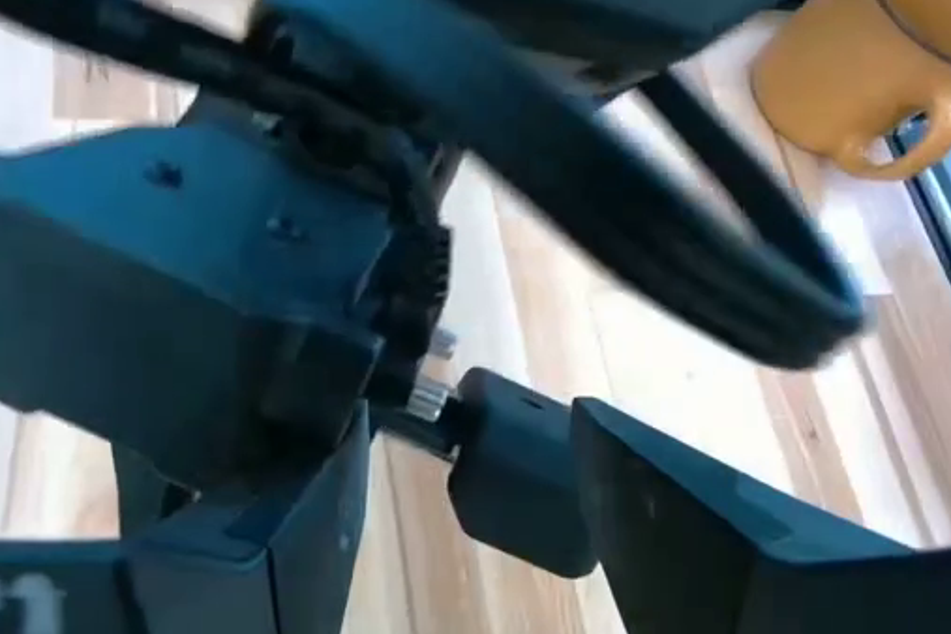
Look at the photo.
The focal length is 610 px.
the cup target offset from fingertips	25.8 centimetres to the right, then 8.0 centimetres up, then 29.1 centimetres forward.
